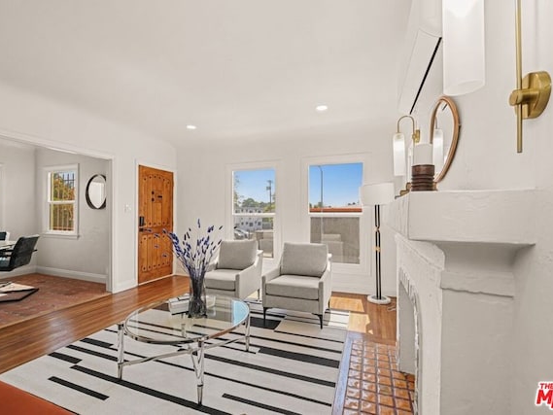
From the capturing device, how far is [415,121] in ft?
7.25

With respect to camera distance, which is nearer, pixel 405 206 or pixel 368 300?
pixel 405 206

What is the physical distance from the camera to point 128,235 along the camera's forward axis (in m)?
4.60

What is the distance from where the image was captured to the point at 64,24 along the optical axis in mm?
2019

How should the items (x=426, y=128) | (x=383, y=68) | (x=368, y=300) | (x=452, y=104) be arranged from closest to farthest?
(x=452, y=104) → (x=426, y=128) → (x=383, y=68) → (x=368, y=300)

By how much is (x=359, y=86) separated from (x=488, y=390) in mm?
2854

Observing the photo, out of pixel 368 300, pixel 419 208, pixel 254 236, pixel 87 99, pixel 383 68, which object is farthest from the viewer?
pixel 254 236

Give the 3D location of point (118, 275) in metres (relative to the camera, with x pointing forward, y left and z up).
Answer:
(4.37, 2.42, -1.04)

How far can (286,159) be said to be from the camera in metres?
4.87

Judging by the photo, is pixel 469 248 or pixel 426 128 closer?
pixel 469 248

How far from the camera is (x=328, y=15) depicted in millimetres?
1950

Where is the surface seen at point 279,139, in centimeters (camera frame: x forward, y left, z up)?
(490, -5, 115)

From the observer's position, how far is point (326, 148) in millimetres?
4629

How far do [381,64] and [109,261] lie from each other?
173 inches

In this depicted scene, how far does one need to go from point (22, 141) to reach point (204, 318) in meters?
2.93

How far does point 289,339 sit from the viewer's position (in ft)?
9.11

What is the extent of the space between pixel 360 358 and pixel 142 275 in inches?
152

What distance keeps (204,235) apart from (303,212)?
78.4 inches

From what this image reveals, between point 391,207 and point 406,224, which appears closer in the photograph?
point 406,224

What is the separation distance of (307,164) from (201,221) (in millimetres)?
2291

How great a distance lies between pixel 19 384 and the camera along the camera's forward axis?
2.00 meters

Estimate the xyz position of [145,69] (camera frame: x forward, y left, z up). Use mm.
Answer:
(2657, 1216, 1278)

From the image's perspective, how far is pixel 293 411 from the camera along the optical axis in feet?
5.88
